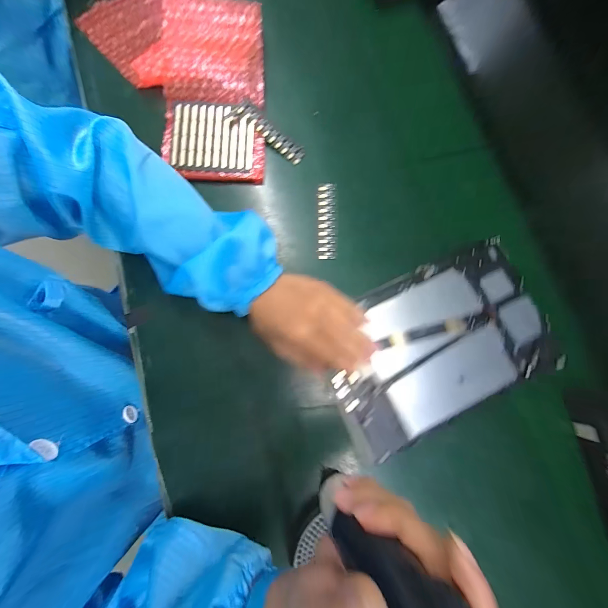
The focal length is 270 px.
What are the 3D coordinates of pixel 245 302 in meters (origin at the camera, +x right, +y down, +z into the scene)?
(-0.055, -0.001, 0.260)

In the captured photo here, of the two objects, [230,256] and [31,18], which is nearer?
[230,256]

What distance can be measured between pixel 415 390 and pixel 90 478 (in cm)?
31.7

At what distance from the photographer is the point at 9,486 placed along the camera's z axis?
17.6 centimetres

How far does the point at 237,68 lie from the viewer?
34.5cm

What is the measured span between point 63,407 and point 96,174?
200mm

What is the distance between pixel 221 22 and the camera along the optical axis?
1.138 feet

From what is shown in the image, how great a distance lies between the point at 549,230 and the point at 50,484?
1.089 meters

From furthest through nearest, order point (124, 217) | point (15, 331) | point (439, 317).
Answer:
point (439, 317) > point (124, 217) > point (15, 331)

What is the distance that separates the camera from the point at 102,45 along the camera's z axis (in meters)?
0.368

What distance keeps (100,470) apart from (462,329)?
38.3cm

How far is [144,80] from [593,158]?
3.000 ft

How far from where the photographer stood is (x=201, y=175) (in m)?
0.335

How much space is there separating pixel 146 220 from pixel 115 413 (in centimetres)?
20.5

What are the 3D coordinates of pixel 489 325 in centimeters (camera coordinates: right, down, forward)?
(19.8, 2.3, 29.3)

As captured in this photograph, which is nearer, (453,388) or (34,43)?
(453,388)

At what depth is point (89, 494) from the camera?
0.811 feet

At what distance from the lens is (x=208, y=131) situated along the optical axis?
338mm

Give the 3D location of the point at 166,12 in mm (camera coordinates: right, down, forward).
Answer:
(-172, -364, 343)

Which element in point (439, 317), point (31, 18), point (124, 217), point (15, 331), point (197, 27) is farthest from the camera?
point (31, 18)

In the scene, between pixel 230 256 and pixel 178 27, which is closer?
pixel 230 256

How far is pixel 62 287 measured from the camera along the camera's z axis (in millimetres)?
237

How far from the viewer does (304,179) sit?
2.227 ft
